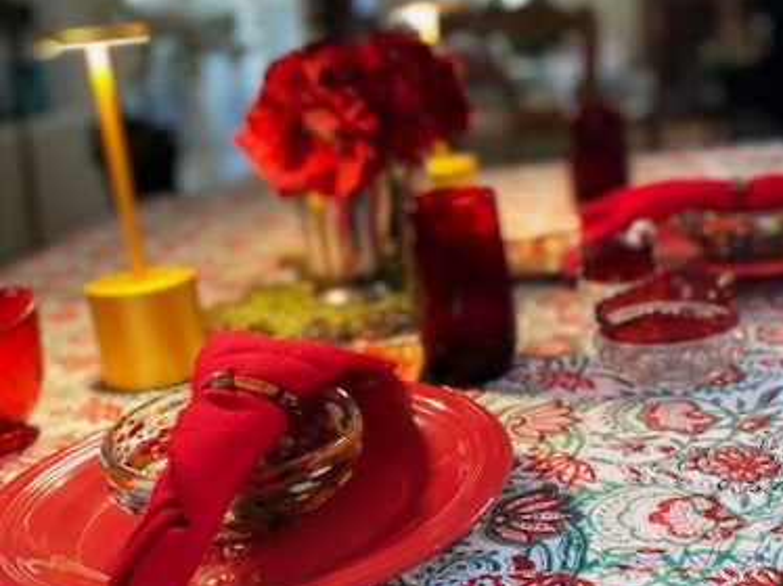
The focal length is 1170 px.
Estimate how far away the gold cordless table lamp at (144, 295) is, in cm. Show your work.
Opposite edges: (88, 24), (158, 388)
Real span ≈ 30.1 cm
Span in the image = √((158 − 88)² + (388 − 24)²) = 371 px
Distance from the camera = focal length × real span / span in the image = 1170 × 30.1 / 371 = 94.9 cm
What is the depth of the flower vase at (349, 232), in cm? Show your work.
Opposite edges: (370, 184), (370, 280)
Real span ≈ 9.7 cm
Span in the image = 280 − 184 = 96 px
Distance from the camera = focal length × real span / span in the image = 1170 × 9.7 / 96 = 118.2 cm
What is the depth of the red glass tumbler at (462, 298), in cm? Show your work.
Opposite edges: (454, 186), (476, 386)
Real span ≈ 15.3 cm
Span in the image = √((476 − 454)² + (386 − 186)²) = 201 px
Distance from the camera = focal length × real span / span in the image = 1170 × 15.3 / 201 = 89.1 cm
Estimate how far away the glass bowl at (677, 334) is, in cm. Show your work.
Opposite edges: (595, 327), (742, 327)
Real span ≈ 10.7 cm
Span in the image = 742 − 595 = 147 px
Distance from the camera = focal length × real span / span in the image = 1170 × 10.7 / 147 = 85.2 cm
